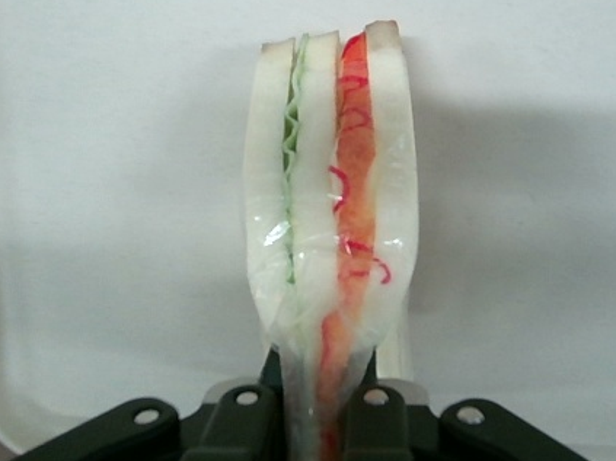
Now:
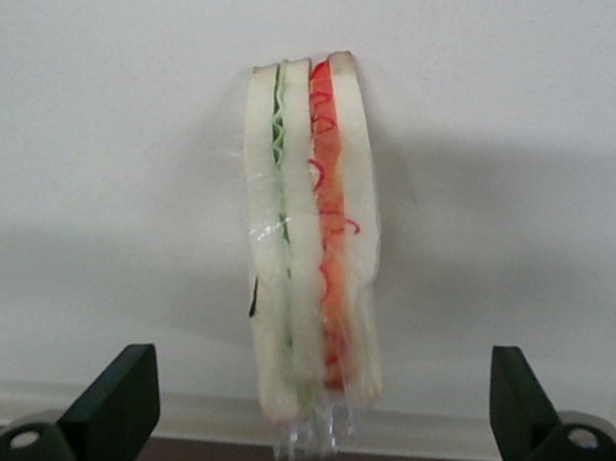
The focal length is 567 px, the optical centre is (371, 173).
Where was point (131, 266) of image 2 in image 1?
[207, 289]
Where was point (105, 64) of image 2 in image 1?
[164, 58]
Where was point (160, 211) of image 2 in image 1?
[236, 225]
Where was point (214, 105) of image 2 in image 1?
hidden
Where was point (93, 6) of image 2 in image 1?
out of view
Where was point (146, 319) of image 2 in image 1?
[226, 347]
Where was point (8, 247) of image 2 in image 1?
[69, 274]
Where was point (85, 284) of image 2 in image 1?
[156, 311]
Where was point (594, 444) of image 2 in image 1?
on the gripper
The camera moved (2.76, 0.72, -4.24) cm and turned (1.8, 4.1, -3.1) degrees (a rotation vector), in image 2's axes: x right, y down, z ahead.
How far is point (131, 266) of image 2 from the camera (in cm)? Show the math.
Match in image 1: (207, 289)
Lens distortion: small
With the camera's turn undone = (207, 289) rotated by (-1.8, -4.1, 3.1) degrees = (154, 300)
Shift in y = 300 - 266 = 34 px
Pixels from centre = 300 - 173 = 127 px
Depth = (focal length * move down - pixels from centre * move ahead) / shift = (567 * 0.72 - 127 * (-4.24)) / 34 = (408.24 - (-538.48)) / 34 = 946.72 / 34 = 27.8 cm
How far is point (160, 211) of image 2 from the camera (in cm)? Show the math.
Match in image 1: (236, 225)
Lens distortion: small
With the camera's turn undone = (236, 225) rotated by (-1.8, -4.1, 3.1) degrees = (189, 236)
Shift in x = 189 - 160 = 29 px
Pixels from centre = 189 - 371 = -182 px
Depth = (focal length * move right - pixels from centre * move ahead) / shift = (567 * 2.76 - (-182) * (-4.24)) / 29 = (1564.92 - 771.68) / 29 = 793.24 / 29 = 27.4 cm
